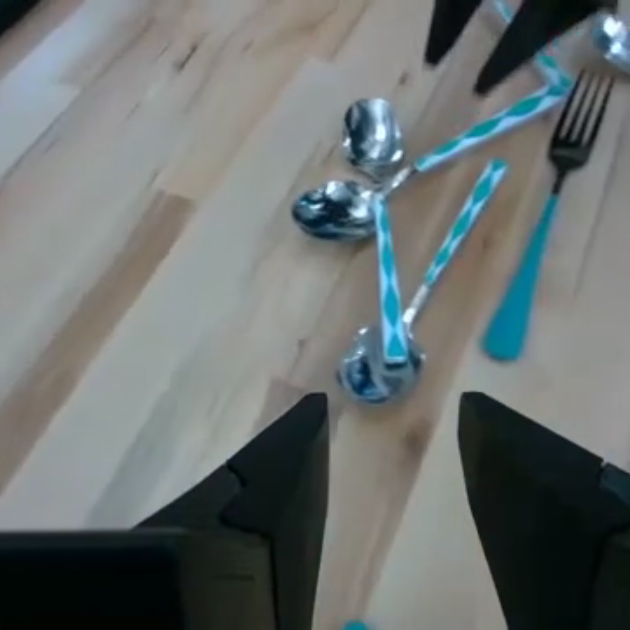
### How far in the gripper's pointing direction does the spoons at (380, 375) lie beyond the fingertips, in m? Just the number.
0.145

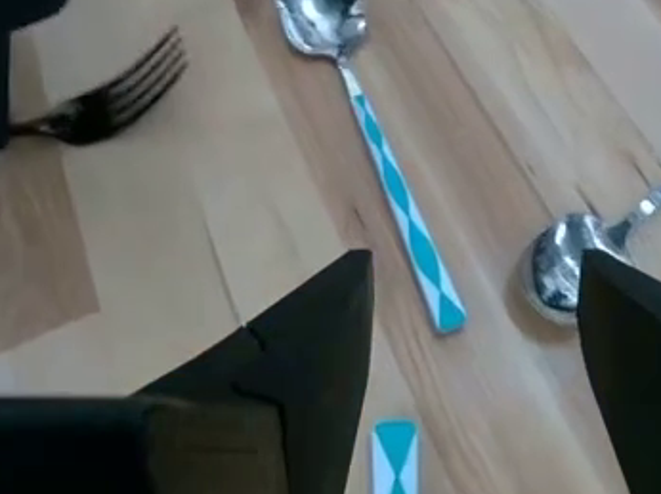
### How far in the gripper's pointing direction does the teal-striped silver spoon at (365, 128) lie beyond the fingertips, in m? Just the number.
0.141

